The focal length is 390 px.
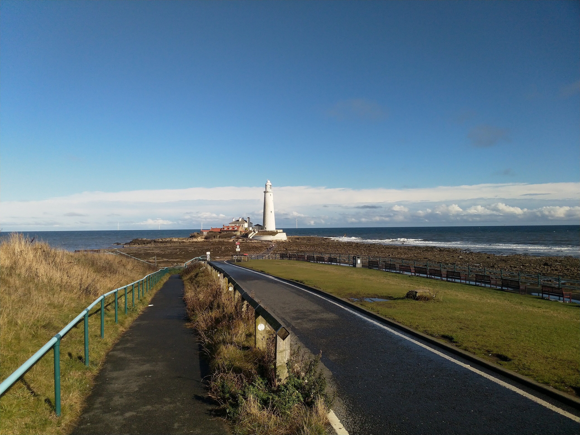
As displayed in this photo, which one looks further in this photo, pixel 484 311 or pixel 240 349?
pixel 484 311

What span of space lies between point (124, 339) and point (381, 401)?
581 centimetres

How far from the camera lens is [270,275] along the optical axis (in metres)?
23.1

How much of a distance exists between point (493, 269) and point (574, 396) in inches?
1344

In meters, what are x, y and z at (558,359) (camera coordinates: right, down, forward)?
(4.81, 2.54, 7.05)

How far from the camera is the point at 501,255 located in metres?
53.7

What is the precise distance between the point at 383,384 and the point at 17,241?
1293 cm

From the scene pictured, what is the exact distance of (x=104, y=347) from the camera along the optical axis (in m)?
7.58

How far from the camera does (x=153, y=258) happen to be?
51.8 meters

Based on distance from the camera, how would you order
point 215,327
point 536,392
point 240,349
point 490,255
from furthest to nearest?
1. point 490,255
2. point 215,327
3. point 240,349
4. point 536,392

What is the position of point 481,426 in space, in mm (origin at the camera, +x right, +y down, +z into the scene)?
(2244, 2454, 4605)

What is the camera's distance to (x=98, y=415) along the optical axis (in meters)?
4.80

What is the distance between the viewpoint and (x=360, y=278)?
2083 cm

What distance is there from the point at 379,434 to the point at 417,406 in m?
0.98

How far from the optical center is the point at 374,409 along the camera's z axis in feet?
16.6

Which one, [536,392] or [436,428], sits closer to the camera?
[436,428]

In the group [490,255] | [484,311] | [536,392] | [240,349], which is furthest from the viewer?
[490,255]

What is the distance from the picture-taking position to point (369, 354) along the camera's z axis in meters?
7.41

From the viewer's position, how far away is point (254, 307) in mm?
6250

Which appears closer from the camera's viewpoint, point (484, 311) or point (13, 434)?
point (13, 434)

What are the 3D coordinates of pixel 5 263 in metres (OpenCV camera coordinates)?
(-7.91, 1.28, 10.93)

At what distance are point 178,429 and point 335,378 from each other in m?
2.62

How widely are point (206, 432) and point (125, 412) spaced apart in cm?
120
